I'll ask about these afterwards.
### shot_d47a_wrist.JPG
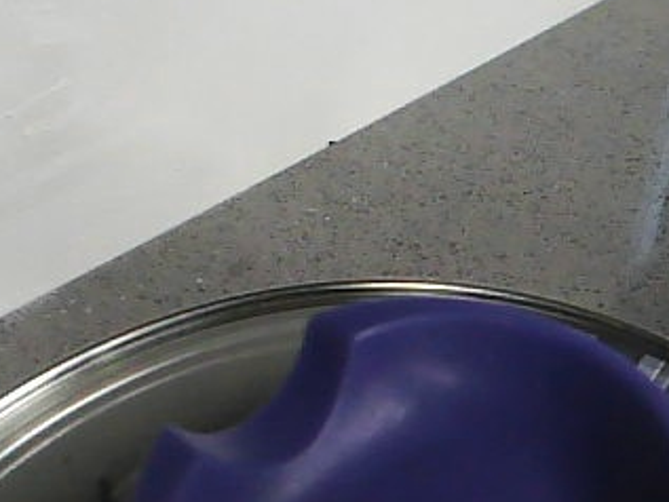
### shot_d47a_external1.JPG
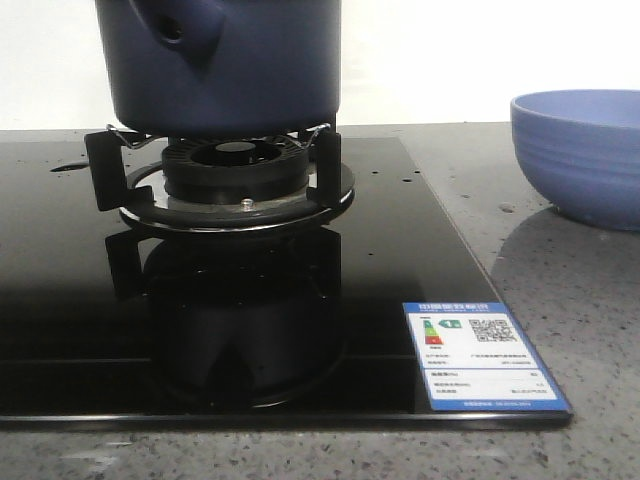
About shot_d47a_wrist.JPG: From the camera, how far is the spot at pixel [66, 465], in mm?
182 millimetres.
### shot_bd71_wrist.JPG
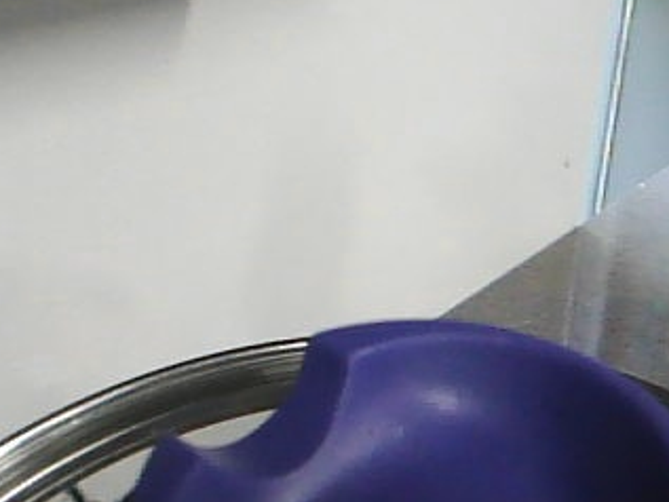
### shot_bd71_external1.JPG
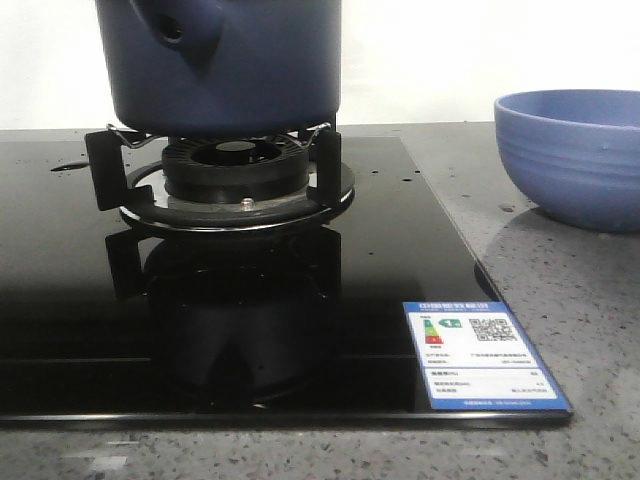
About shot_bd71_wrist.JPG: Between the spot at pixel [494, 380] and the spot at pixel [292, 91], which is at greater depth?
The spot at pixel [292, 91].
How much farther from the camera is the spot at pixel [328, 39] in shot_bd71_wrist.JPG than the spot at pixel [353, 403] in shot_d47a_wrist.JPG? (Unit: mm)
403 millimetres.
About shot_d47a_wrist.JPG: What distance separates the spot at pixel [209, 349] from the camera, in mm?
194 millimetres.
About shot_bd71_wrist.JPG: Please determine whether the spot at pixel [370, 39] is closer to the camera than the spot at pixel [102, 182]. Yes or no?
No.
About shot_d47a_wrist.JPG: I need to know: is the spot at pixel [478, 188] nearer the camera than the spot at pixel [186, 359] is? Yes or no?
No.
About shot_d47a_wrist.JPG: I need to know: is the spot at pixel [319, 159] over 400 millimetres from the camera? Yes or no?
Yes.
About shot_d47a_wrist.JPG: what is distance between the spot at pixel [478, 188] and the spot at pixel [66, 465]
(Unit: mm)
314 millimetres.
